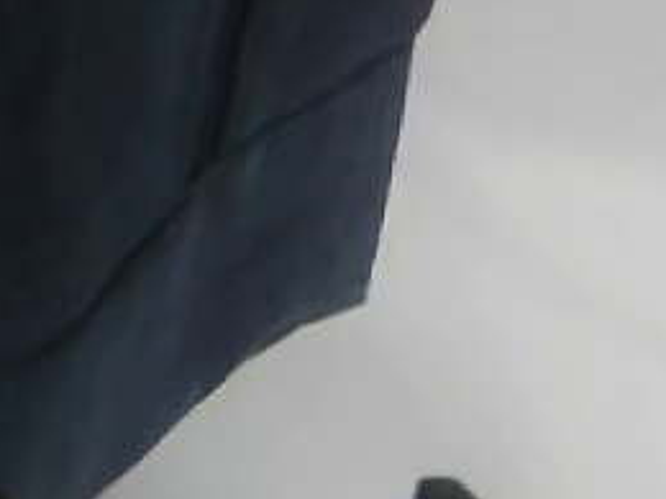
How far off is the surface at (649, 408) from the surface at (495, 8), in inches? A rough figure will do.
Approx. 4 inches

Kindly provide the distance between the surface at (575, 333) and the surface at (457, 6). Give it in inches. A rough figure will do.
Approx. 3 inches

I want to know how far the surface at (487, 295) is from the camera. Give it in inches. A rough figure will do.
Approx. 11 inches

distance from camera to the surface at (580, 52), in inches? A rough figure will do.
Approx. 13 inches

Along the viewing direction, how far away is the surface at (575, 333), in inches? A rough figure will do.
Approx. 11 inches

